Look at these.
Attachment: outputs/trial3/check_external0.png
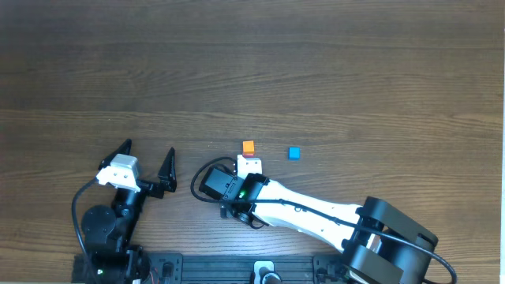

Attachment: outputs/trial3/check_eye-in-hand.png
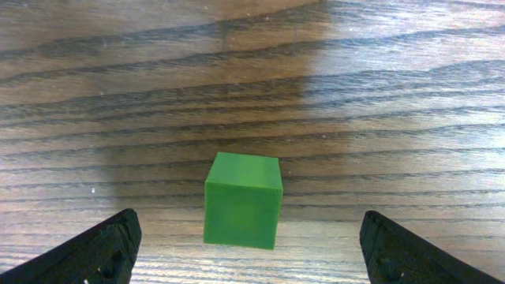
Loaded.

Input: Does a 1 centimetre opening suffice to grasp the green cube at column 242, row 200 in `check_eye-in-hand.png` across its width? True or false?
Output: False.
